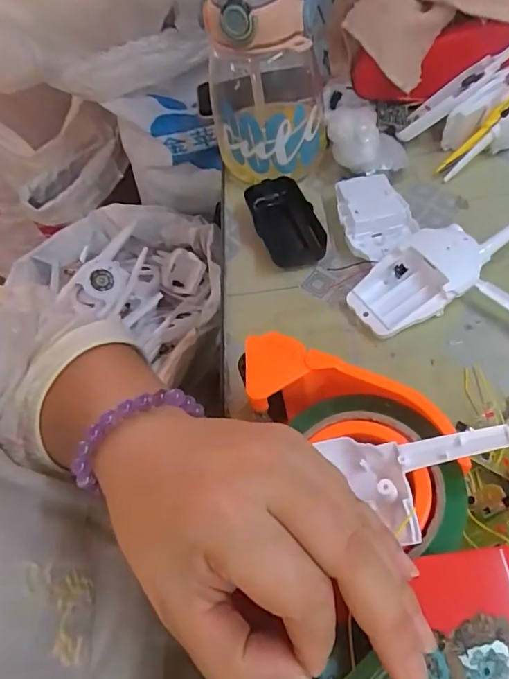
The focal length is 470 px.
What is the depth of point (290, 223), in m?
0.425
